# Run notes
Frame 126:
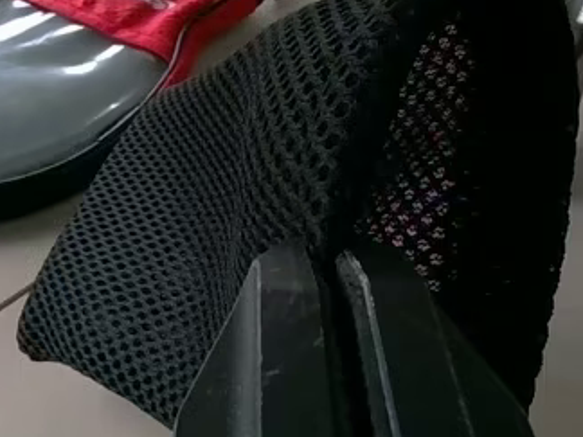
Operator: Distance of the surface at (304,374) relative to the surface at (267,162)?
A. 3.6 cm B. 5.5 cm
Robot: B
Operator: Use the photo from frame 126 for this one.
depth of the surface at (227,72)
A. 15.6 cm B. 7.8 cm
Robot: A
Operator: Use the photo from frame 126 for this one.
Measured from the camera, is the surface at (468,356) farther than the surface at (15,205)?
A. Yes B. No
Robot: B
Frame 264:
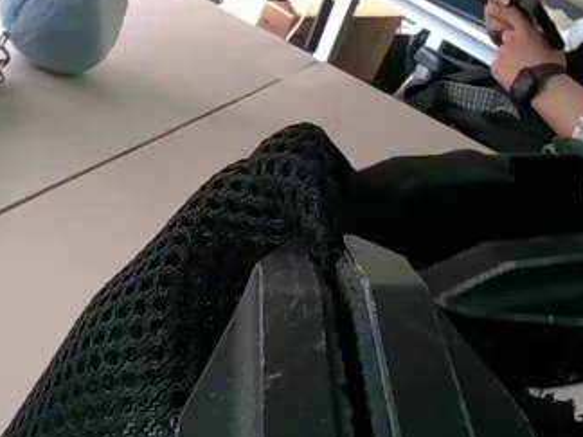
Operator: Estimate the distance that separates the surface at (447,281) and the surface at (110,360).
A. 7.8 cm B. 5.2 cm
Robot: B
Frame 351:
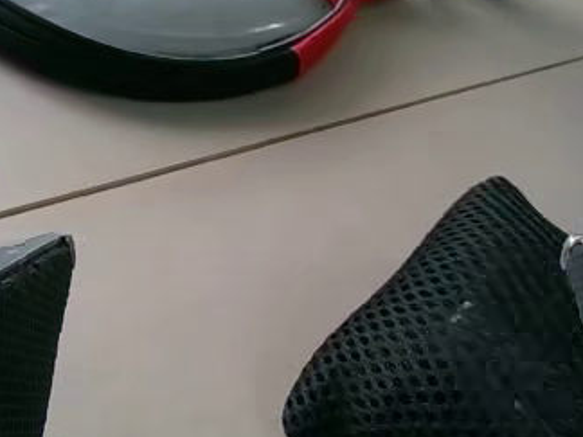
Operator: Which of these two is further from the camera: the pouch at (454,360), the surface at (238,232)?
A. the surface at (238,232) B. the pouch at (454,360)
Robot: A
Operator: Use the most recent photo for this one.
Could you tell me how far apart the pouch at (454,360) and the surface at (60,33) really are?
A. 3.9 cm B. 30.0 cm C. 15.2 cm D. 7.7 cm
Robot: C
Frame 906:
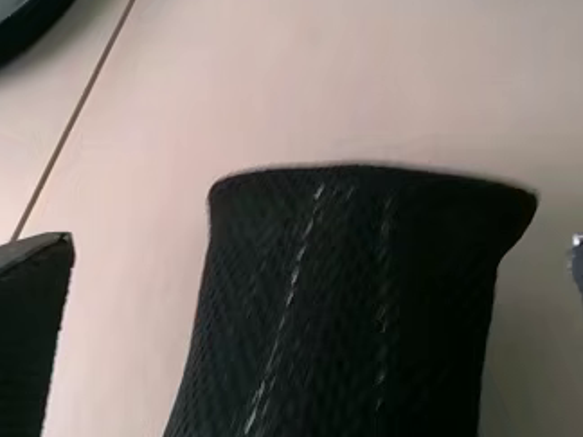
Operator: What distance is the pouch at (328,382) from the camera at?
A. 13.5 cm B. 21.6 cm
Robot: A
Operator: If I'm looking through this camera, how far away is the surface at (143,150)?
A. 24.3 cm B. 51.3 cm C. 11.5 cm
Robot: A
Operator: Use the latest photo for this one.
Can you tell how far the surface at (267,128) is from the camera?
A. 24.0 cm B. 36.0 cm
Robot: A
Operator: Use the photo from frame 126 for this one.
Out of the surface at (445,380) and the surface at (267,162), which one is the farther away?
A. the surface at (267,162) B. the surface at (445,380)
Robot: A
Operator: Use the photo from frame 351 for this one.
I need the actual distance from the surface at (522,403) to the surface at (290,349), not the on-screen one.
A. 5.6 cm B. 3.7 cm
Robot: A
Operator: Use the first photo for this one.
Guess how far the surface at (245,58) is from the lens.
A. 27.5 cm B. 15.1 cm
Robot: B
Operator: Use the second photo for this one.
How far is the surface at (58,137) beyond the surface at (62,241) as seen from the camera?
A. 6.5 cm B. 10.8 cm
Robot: A
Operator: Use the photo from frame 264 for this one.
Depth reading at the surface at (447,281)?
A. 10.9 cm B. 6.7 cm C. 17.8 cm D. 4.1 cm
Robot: A
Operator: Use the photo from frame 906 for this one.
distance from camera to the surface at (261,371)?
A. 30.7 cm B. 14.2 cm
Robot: B
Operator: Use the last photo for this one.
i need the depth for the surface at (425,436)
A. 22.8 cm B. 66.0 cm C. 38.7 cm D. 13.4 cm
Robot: D
